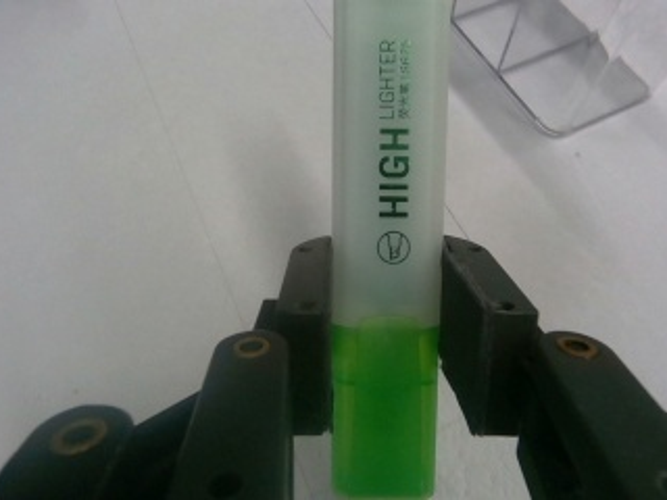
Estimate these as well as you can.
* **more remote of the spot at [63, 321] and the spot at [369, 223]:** The spot at [63, 321].
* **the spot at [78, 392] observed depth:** 6.3 inches.
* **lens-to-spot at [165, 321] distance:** 6.7 inches.
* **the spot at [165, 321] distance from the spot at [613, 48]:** 8.5 inches.
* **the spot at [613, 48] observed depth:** 7.5 inches.
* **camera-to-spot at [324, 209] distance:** 7.3 inches.
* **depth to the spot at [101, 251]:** 7.3 inches.
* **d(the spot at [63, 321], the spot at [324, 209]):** 4.3 inches.
